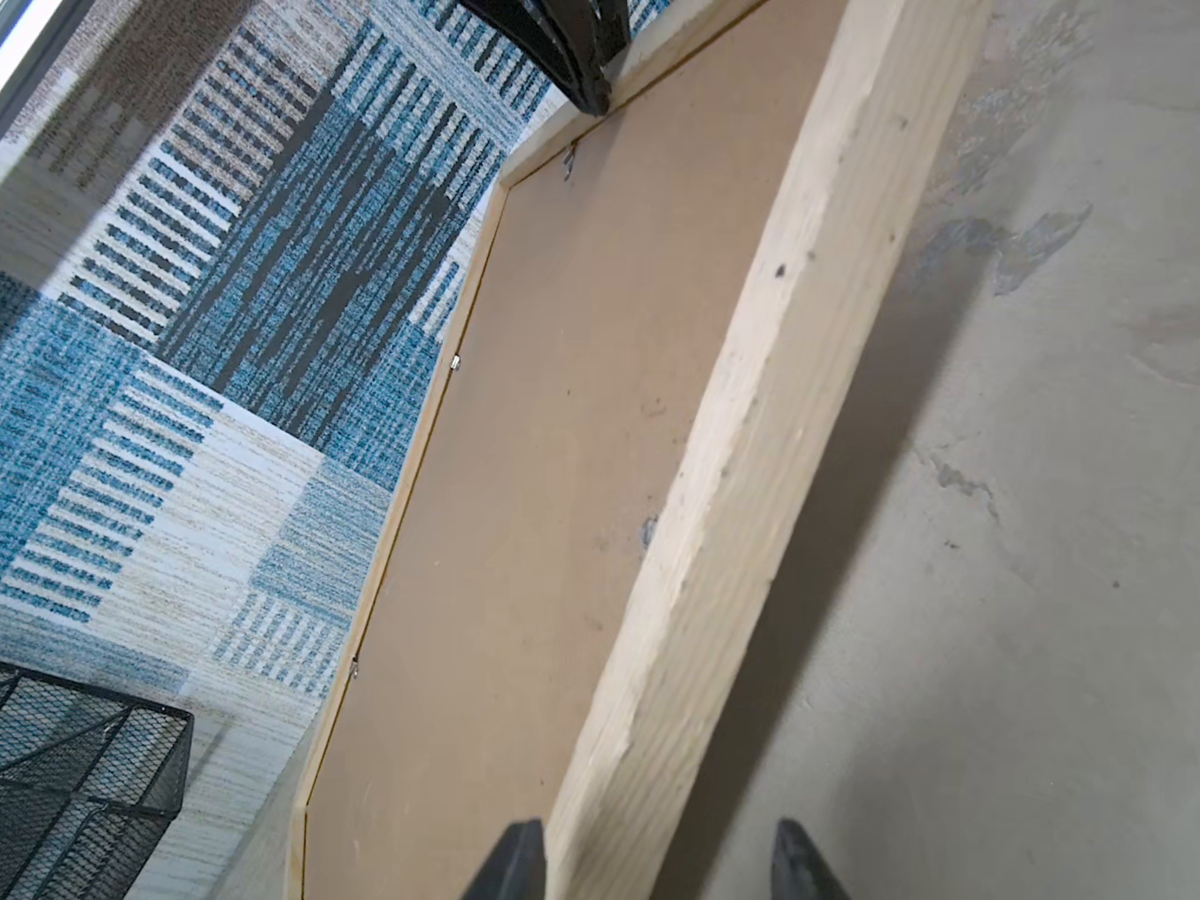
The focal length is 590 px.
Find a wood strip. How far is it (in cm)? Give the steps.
Pixel: (905, 50)
Edge pixels: (669, 493), (787, 539)
Apparent span = √((787 - 669)² + (539 - 493)²) = 127 px
Actual span ≈ 2.3 cm
Distance = focal length × actual span / apparent span = 590 × 2.3 / 127 = 10.7 cm
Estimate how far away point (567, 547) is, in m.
0.170
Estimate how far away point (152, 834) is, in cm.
40.5
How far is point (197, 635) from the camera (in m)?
0.528
